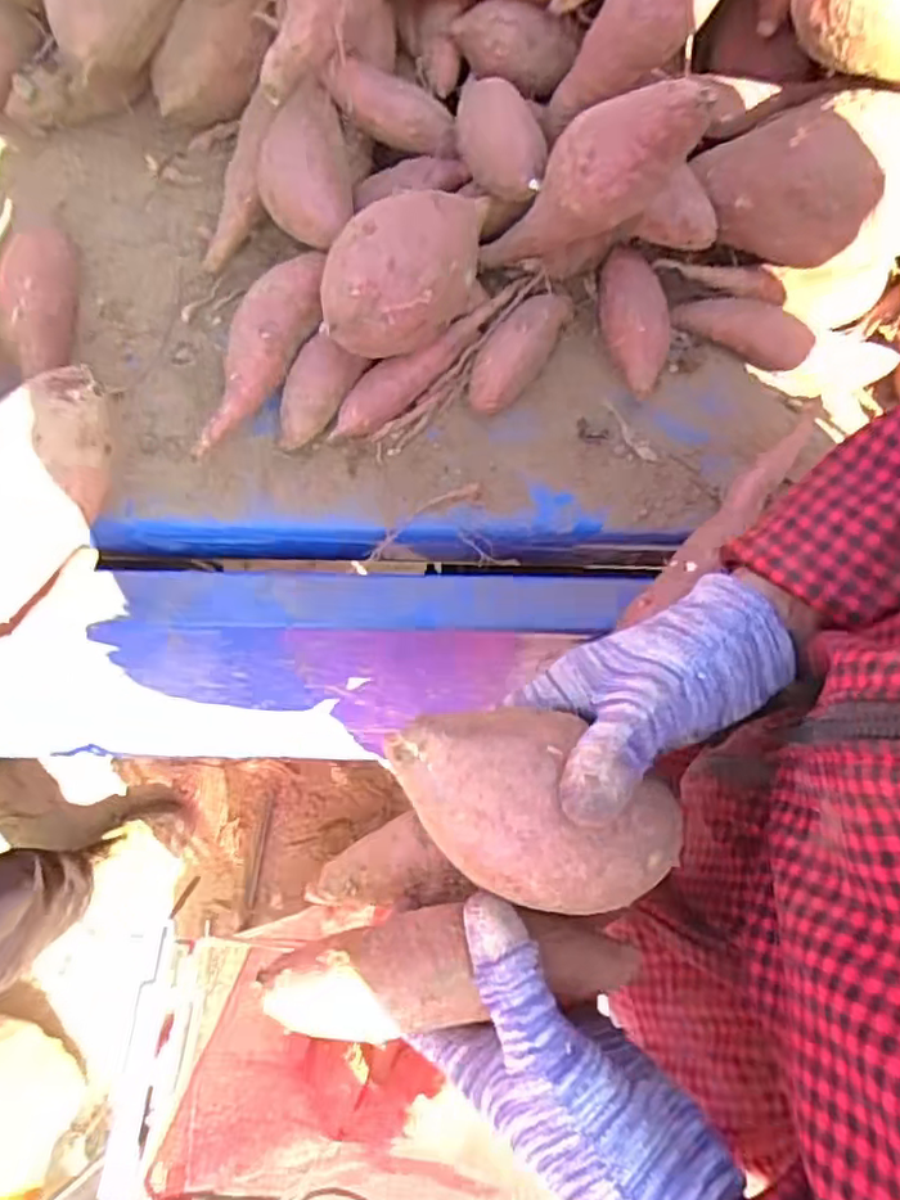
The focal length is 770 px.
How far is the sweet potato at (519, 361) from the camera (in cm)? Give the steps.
Opposite edges: (566, 295), (474, 412)
True size ≈ 9.6 cm
Size in the image = √((566 - 474)² + (412 - 295)²) = 149 px
Depth = focal length × true size / size in the image = 770 × 9.6 / 149 = 49.6 cm
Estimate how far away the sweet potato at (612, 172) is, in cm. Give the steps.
Opposite edges: (483, 266), (717, 85)
True size ≈ 16.6 cm
Size in the image = √((717 - 483)² + (266 - 85)²) = 296 px
Depth = focal length × true size / size in the image = 770 × 16.6 / 296 = 43.2 cm
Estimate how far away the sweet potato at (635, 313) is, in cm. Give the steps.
Opposite edges: (625, 247), (644, 397)
True size ≈ 9.9 cm
Size in the image = √((644 - 625)² + (397 - 247)²) = 151 px
Depth = focal length × true size / size in the image = 770 × 9.9 / 151 = 50.5 cm
